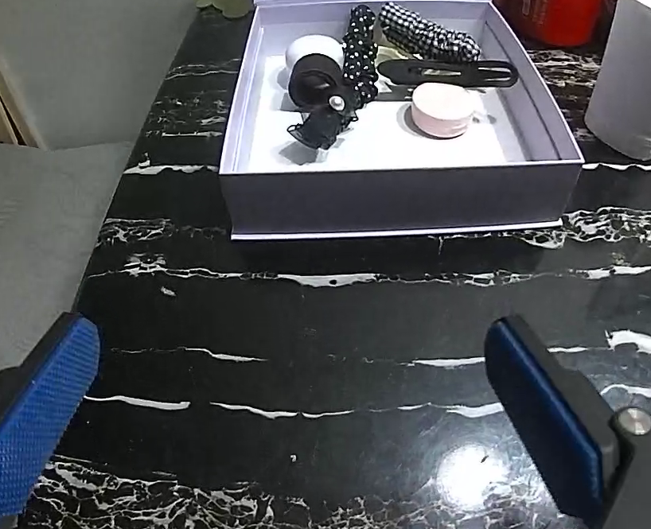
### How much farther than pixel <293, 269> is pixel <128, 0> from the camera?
318 mm

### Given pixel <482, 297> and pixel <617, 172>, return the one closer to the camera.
pixel <482, 297>

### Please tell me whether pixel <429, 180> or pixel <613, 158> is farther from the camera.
pixel <613, 158>

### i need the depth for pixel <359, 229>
311 mm

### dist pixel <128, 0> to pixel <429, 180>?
607 mm

